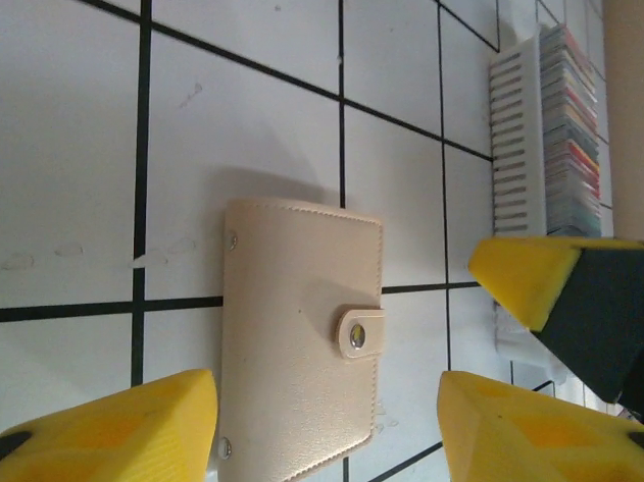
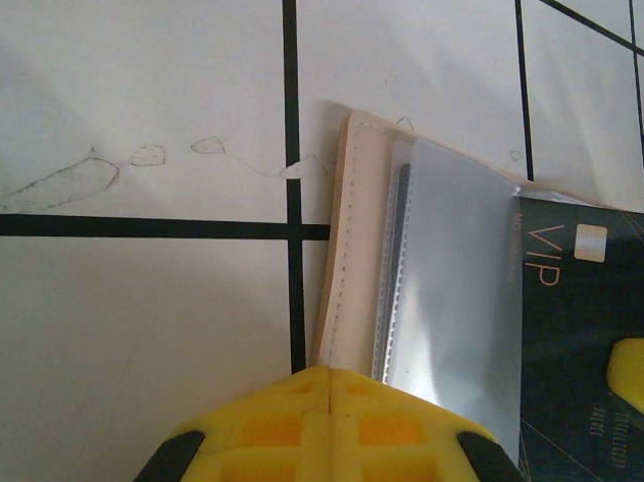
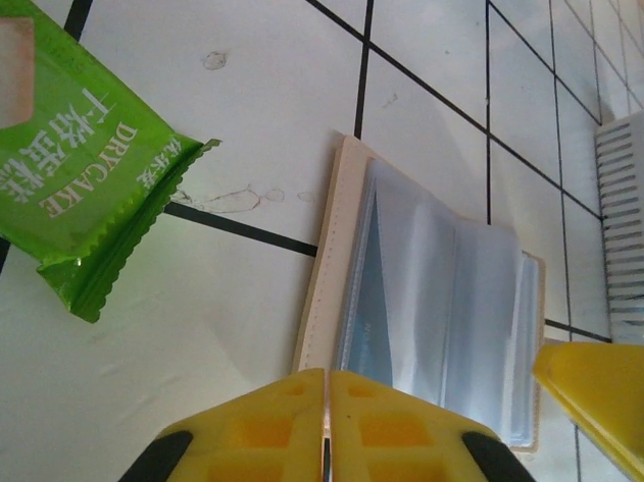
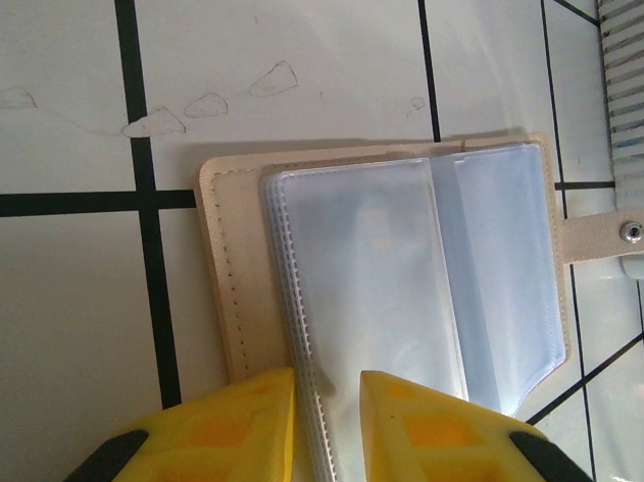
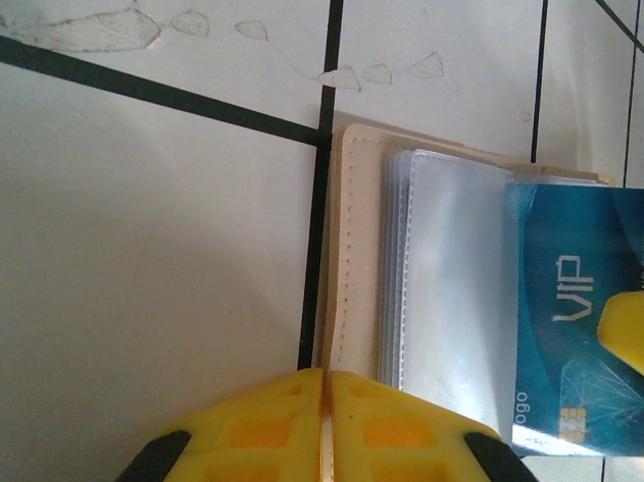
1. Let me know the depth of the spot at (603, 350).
0.11 m.
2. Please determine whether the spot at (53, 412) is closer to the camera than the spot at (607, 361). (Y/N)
Y.
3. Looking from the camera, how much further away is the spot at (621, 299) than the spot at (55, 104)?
0.04 m.
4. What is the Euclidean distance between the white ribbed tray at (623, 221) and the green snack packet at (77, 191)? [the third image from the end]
0.37 m.
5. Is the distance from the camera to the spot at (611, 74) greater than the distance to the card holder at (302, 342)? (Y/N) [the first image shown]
Y.
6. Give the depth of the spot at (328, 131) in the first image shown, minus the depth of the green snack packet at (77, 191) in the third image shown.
0.12 m.
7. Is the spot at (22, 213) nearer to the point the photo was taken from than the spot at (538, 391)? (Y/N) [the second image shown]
Y.
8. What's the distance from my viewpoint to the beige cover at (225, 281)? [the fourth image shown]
0.09 m.
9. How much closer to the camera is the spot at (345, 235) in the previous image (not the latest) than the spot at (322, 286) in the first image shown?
0.06 m.
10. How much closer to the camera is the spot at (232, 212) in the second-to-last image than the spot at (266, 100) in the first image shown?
0.08 m.
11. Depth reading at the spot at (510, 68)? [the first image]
0.32 m.
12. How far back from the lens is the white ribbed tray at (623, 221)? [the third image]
0.32 m.
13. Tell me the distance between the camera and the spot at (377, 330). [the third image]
0.15 m.
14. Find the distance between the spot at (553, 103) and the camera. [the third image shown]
0.31 m.
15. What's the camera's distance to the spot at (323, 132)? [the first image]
0.20 m.
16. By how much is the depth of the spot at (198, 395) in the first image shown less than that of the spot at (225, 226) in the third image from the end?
0.04 m.
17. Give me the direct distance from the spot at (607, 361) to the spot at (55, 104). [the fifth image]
0.15 m.
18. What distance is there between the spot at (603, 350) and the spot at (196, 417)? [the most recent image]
0.11 m.
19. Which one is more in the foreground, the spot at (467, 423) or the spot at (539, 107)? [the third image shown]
The spot at (467, 423).
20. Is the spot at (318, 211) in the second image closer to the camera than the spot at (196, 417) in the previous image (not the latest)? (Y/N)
N.
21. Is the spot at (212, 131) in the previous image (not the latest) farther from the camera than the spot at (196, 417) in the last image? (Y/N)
Y.
